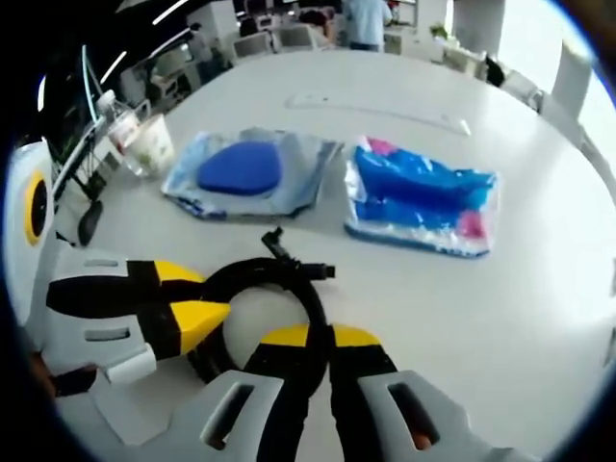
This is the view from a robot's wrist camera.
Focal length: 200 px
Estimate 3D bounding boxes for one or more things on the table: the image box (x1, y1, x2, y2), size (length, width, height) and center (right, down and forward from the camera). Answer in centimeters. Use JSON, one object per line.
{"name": "blue wet wipes pack", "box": [346, 137, 498, 258], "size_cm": [17.0, 10.1, 4.2], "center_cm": [11.6, -3.5, 14.2]}

